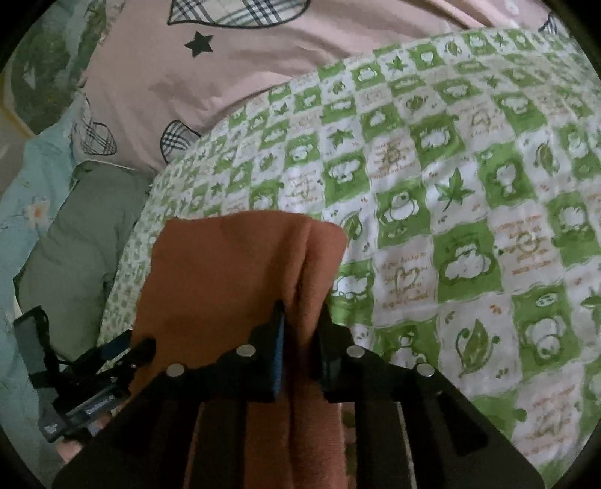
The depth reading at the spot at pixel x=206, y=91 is 290 mm.
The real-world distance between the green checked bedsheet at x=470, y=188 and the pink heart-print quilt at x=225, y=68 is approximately 346 mm.
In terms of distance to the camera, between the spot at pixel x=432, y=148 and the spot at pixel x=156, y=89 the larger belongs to the spot at pixel x=156, y=89.
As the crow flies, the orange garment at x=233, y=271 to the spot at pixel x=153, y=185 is 446 mm.
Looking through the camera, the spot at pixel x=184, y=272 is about 189 mm away.
